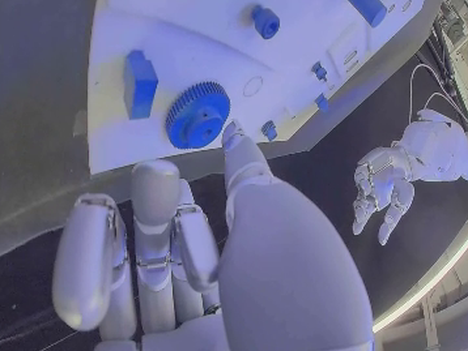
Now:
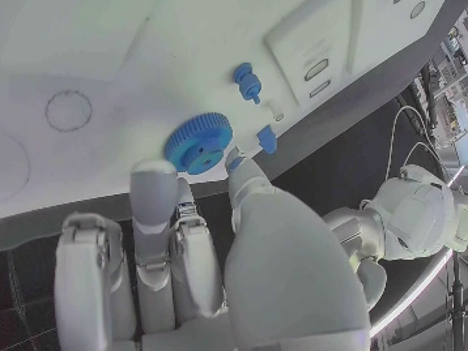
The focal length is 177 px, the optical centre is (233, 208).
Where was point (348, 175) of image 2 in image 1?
[382, 130]
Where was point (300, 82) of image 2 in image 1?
[341, 65]
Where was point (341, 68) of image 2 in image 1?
[364, 48]
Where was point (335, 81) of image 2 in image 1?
[361, 59]
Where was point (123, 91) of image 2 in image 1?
[273, 77]
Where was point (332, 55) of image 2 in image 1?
[358, 44]
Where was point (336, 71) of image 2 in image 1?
[361, 52]
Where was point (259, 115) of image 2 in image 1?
[318, 87]
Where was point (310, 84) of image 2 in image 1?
[346, 65]
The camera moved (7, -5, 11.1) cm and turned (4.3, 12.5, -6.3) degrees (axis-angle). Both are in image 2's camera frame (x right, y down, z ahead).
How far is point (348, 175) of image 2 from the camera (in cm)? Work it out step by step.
Same point in image 1: (382, 130)
Lens distortion: too large to triangulate
Estimated depth: about 56.6 cm
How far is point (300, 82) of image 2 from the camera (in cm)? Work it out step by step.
Same point in image 1: (341, 65)
Lens distortion: too large to triangulate
Estimated depth: about 13.0 cm
